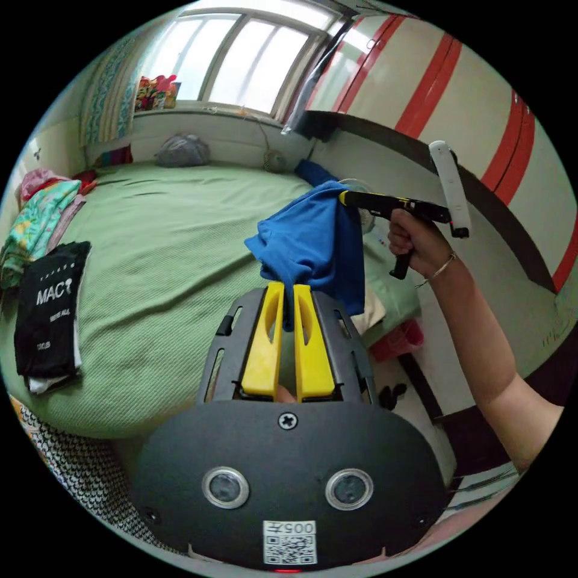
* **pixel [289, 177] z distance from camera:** 56.1 in.
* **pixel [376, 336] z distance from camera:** 24.1 in.
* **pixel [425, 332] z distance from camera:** 40.5 in.
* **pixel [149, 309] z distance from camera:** 13.5 in.
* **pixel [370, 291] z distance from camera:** 24.7 in.
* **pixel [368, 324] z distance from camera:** 20.6 in.
